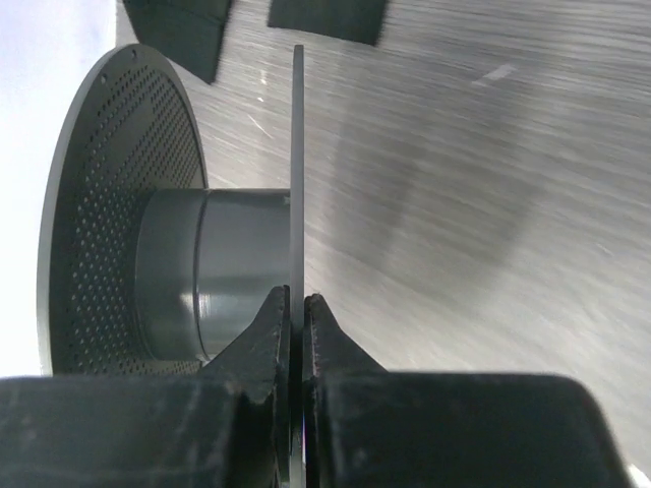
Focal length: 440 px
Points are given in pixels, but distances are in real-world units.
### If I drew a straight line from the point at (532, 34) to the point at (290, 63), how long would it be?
0.176 m

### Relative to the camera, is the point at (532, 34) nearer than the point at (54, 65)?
yes

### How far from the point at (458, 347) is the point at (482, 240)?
0.077 m

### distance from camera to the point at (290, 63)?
0.346 m

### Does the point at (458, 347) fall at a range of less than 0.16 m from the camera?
no

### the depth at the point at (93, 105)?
0.142 m

